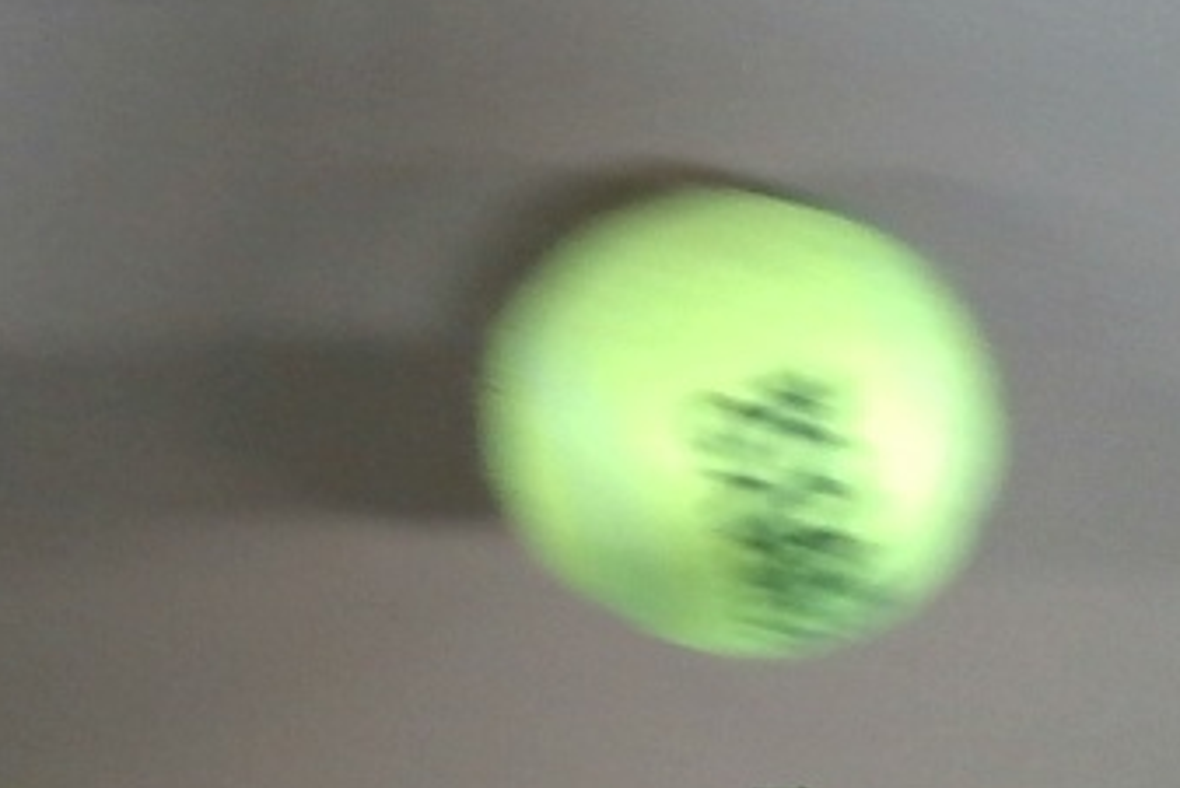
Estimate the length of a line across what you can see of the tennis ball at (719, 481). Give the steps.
True span: about 6.6 cm
Edges: (667, 639), (811, 207)
Apparent span = sqrt((811 - 667)^2 + (639 - 207)^2) = 455 px
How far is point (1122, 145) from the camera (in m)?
0.22
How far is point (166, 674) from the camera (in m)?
0.27
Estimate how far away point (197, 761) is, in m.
0.28
